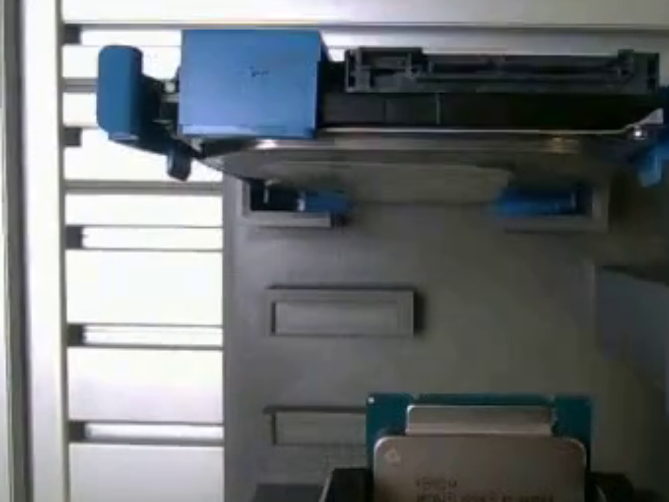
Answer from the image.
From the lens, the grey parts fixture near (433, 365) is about 29.6 centimeters away.
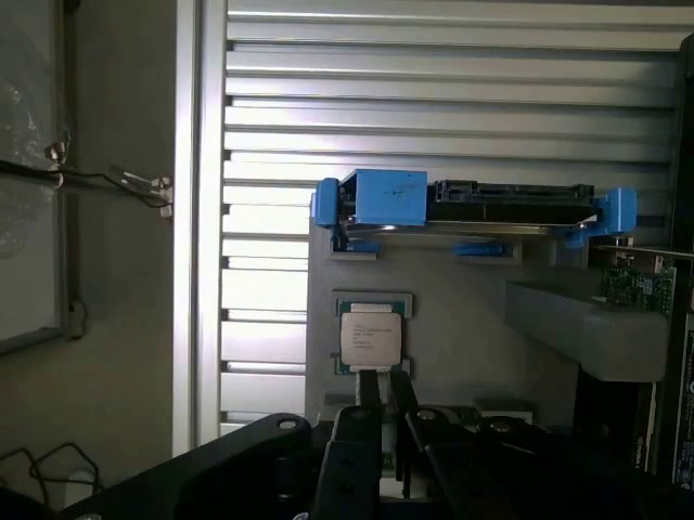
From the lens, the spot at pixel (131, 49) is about 108.9 centimeters away.
